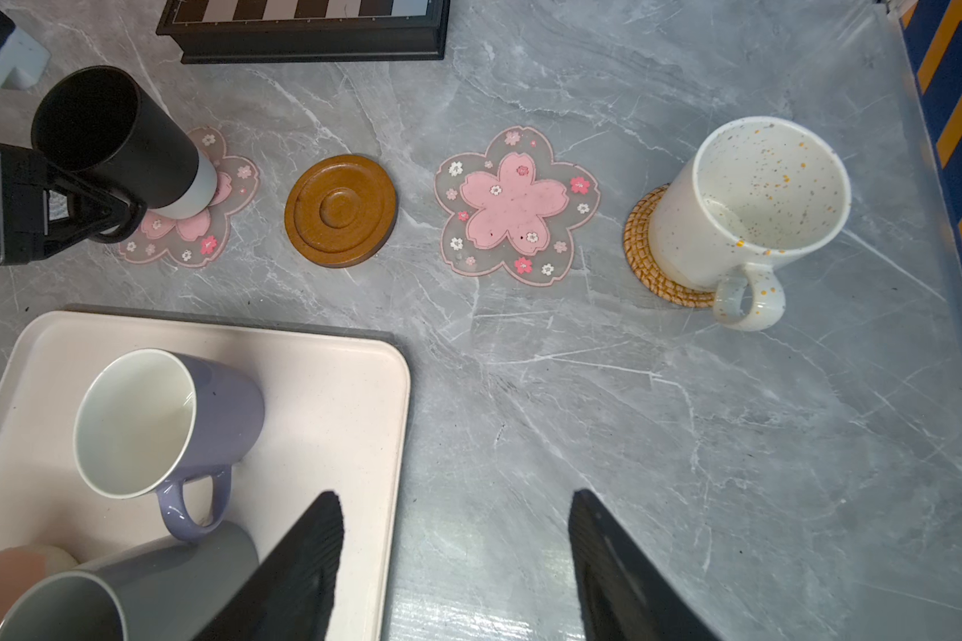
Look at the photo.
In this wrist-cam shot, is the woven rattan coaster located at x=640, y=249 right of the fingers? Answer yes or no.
yes

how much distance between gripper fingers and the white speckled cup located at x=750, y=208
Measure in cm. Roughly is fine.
Around 34 cm to the white speckled cup located at x=750, y=208.

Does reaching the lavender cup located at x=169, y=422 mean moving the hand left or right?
Pretty sure it's left.

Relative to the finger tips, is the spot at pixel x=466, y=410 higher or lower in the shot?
In the shot, the spot at pixel x=466, y=410 appears higher than the finger tips.

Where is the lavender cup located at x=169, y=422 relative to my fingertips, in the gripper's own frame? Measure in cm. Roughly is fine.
The TCP reaches the lavender cup located at x=169, y=422 after a tool-frame translation of 23 cm left, 14 cm down and 17 cm forward.

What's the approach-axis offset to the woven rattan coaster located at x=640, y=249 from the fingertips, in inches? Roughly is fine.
About 10 in.

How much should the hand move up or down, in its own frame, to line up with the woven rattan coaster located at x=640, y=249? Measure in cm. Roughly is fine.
The gripper's vertical error to the woven rattan coaster located at x=640, y=249, expressed in its own frame, is 3 cm down.

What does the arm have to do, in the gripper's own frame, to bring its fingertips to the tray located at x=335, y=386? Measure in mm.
In the end effector's own frame, reaching the tray located at x=335, y=386 takes a move of 98 mm left, 128 mm down and 198 mm forward.

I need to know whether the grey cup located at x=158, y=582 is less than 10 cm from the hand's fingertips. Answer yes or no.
no

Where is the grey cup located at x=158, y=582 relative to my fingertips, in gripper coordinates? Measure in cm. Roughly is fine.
In the end effector's own frame, reaching the grey cup located at x=158, y=582 takes a move of 17 cm left, 15 cm down and 7 cm forward.

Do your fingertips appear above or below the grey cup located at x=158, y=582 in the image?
The fingertips appear above the grey cup located at x=158, y=582 in the image.

